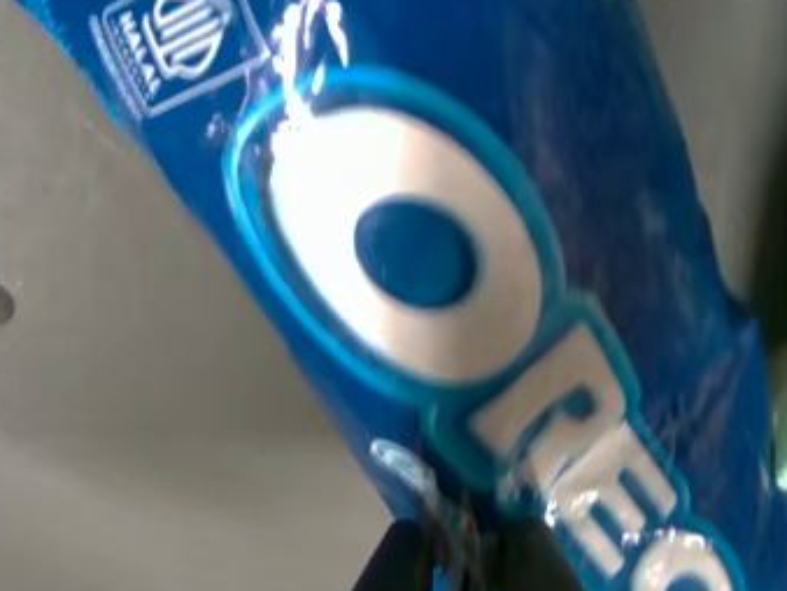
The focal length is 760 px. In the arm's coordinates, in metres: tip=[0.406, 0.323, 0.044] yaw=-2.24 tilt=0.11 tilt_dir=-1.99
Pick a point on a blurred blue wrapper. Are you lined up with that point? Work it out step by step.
Blurred blue wrapper: at (476, 338)
Where the gripper would land: (431, 450)
Gap right in the picture ≈ 0.003 m
Gap up in the picture ≈ 0.035 m
Picture right, in the arm's axes = (cos(yaw), sin(yaw)) = (cos(-2.24), sin(-2.24)) = (-0.620, -0.784)
Picture up, in the arm's axes = (-sin(yaw), cos(yaw)) = (0.784, -0.620)
Move = gap right × picture right + gap up × picture up = 0.003 × (-0.620, -0.784) + 0.035 × (0.784, -0.620) = (0.026, -0.024) m
Target = tip + move = (0.406, 0.323) + (0.026, -0.024) = (0.432, 0.299) m
Length of the move = √(0.026² + (-0.024)²) = 0.035 m
Lined up (within 0.02 m)? 0.035 ≥ 0.02, so no
